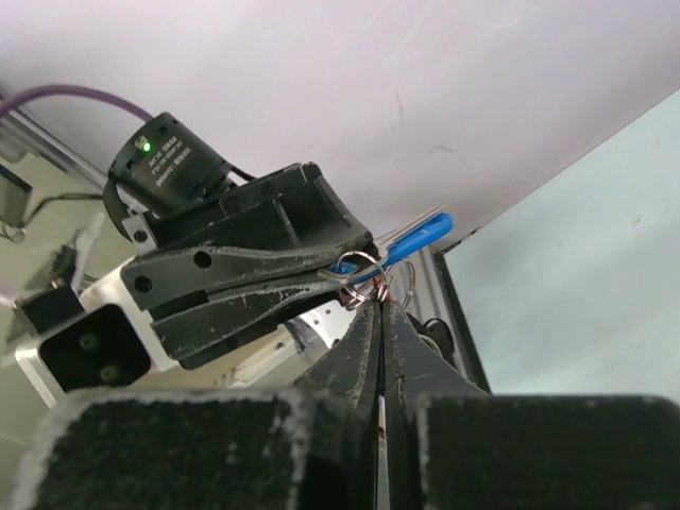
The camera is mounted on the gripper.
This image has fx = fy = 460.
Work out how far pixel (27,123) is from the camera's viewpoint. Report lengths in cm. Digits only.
66.6
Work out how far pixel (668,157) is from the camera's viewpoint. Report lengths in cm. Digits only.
51.7
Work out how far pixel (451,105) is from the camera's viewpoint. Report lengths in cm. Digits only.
66.6
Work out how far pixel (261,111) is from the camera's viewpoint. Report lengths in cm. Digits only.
68.0
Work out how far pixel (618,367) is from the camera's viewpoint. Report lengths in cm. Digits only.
41.1
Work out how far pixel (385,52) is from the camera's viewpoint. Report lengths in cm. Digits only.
62.8
